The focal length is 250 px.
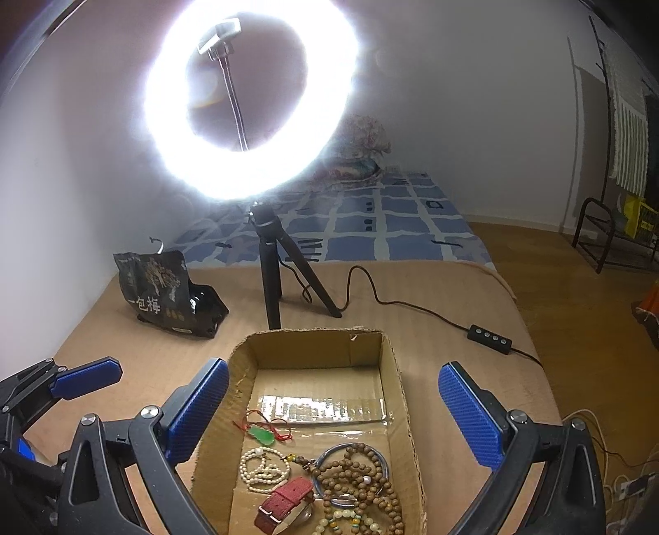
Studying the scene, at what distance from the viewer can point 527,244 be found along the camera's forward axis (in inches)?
47.10

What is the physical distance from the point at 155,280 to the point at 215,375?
34.8 centimetres

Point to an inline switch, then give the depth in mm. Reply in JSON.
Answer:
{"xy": [489, 339], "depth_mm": 300}

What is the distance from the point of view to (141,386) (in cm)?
28.8

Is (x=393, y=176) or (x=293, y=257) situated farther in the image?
(x=393, y=176)

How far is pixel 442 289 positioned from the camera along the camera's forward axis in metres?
0.416

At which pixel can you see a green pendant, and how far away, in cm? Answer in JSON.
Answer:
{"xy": [263, 435], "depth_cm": 23.1}

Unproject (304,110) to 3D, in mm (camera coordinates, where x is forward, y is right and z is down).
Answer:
(183, -24, -154)

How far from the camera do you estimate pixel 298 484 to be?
5.96 inches

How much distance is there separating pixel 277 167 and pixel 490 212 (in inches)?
65.39

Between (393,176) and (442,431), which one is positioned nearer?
(442,431)

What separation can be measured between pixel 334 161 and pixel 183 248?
66.5 cm

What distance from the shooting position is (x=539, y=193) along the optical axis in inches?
47.86

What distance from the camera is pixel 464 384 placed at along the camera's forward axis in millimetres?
87

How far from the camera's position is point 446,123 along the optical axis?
1.127 metres

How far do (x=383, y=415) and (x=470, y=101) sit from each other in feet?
5.270

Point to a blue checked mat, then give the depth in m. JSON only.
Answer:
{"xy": [395, 226], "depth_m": 0.675}

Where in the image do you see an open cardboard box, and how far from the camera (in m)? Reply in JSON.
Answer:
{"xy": [395, 370], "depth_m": 0.228}

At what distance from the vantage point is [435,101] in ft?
3.473

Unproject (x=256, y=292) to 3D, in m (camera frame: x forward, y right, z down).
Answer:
(0.460, -0.139, 0.012)

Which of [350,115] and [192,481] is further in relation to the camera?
[350,115]
